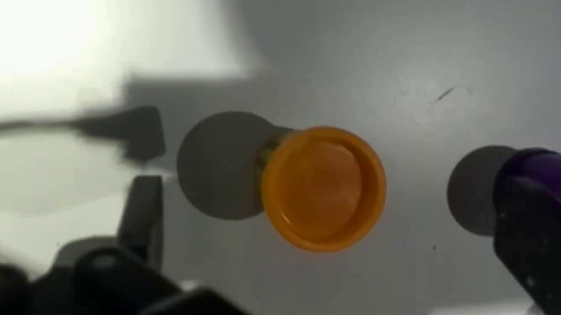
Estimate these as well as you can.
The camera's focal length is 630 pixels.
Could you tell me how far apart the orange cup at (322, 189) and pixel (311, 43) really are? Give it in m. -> 0.079 metres
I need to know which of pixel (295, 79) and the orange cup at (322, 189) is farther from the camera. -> pixel (295, 79)
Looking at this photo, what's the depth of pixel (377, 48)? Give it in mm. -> 305 millimetres
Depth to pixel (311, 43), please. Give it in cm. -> 29.7 centimetres
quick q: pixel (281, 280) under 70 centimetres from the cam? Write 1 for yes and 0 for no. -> 1
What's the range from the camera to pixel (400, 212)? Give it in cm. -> 32.4 centimetres
